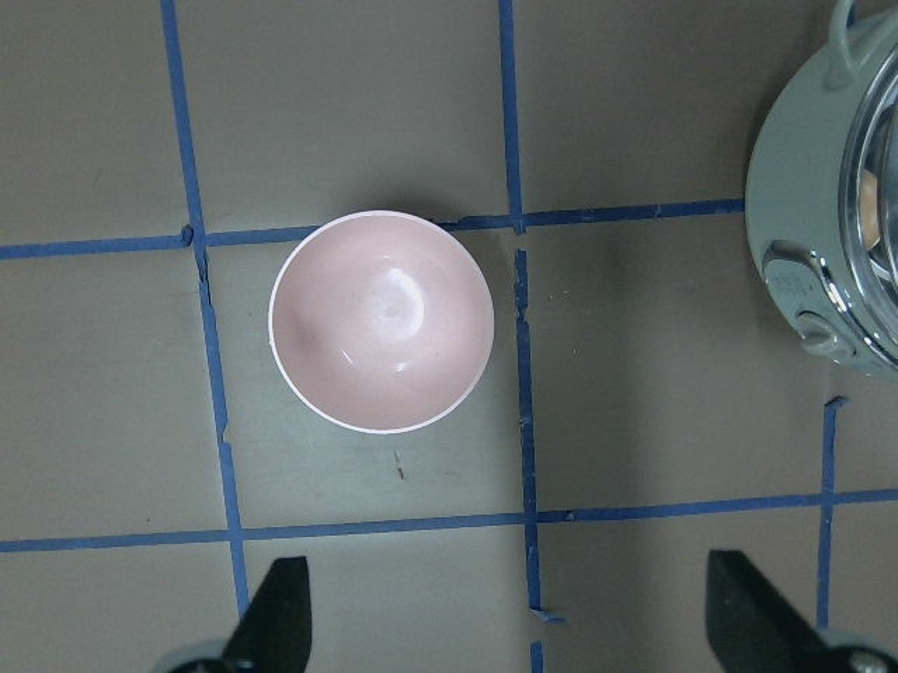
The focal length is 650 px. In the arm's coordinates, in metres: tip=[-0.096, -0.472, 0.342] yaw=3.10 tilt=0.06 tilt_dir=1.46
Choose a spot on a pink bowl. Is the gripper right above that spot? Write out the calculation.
Pink bowl: at (382, 304)
Going straight down, the gripper lands at: (472, 352)
Gap right in the picture ≈ -0.066 m
Gap up in the picture ≈ 0.029 m
Picture right, in the arm's axes = (cos(yaw), sin(yaw)) = (cos(3.10), sin(3.10)) = (-0.999, 0.042)
Picture up, in the arm's axes = (-sin(yaw), cos(yaw)) = (-0.042, -0.999)
Move = gap right × picture right + gap up × picture up = -0.066 × (-0.999, 0.042) + 0.029 × (-0.042, -0.999) = (0.065, -0.032) m
Goal = tip + move = (-0.096, -0.472) + (0.065, -0.032) = (-0.031, -0.504) m
Length of the move = √(0.065² + (-0.032)²) = 0.072 m
Lined up (within 0.02 m)? 0.072 ≥ 0.02, so no
